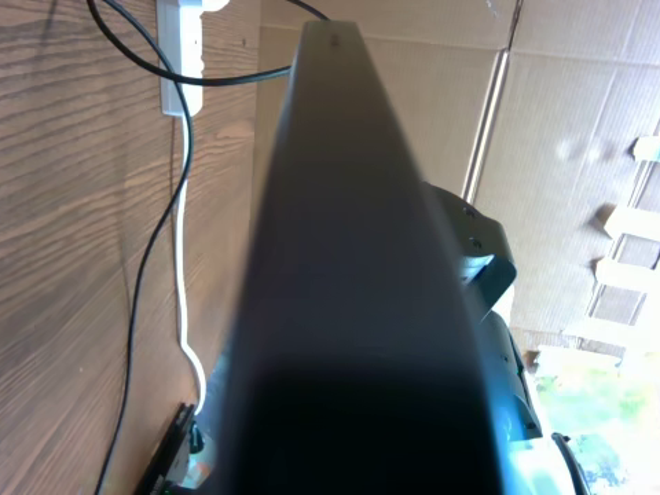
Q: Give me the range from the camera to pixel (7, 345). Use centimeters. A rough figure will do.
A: Its depth is about 26 centimeters.
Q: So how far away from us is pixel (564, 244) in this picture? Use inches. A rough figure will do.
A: Roughly 36 inches from the viewpoint.
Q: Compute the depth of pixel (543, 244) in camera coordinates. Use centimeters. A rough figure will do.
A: The camera is 92 centimeters from pixel (543, 244).
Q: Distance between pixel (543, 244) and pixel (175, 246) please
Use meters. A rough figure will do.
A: Close to 0.73 meters.
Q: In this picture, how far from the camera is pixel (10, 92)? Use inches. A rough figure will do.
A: Around 9 inches.
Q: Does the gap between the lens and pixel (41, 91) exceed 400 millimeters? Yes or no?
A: no
